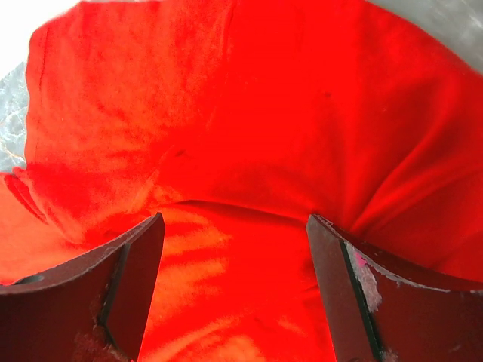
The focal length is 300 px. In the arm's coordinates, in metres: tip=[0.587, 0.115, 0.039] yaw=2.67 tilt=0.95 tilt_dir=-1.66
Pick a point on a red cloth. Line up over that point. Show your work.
Red cloth: at (237, 118)
Going straight down, the gripper lands at: (247, 219)
Offset right in the image ≈ -0.006 m
Offset up in the image ≈ 0.055 m
Image right, in the arm's axes = (cos(yaw), sin(yaw)) = (cos(2.67), sin(2.67)) = (-0.891, 0.454)
Image up, in the arm's axes = (-sin(yaw), cos(yaw)) = (-0.454, -0.891)
Move = offset right × image right + offset up × image up = -0.006 × (-0.891, 0.454) + 0.055 × (-0.454, -0.891) = (-0.020, -0.052) m
Goal = tip + move = (0.587, 0.115) + (-0.020, -0.052) = (0.567, 0.063) m
Distance to move = √((-0.020)² + (-0.052)²) = 0.056 m
Lined up to begin with (within 0.02 m)? 0.056 ≥ 0.02, so no
